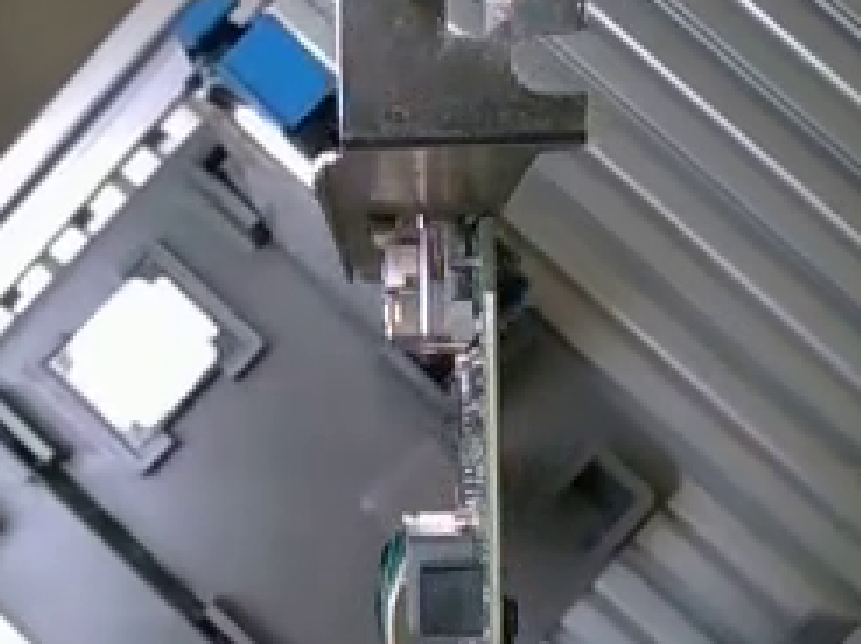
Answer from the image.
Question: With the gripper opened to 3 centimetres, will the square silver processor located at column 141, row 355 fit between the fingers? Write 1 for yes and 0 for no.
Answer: 0

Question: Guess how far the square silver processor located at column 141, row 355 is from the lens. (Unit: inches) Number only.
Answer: 19.2

